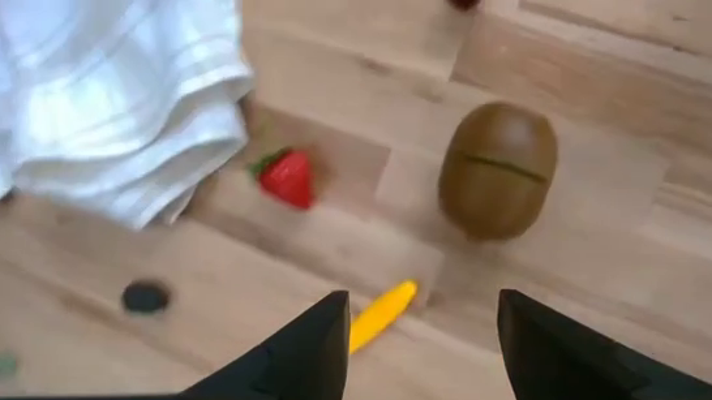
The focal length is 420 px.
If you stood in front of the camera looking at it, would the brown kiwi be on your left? yes
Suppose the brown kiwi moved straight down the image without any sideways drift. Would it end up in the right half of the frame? yes
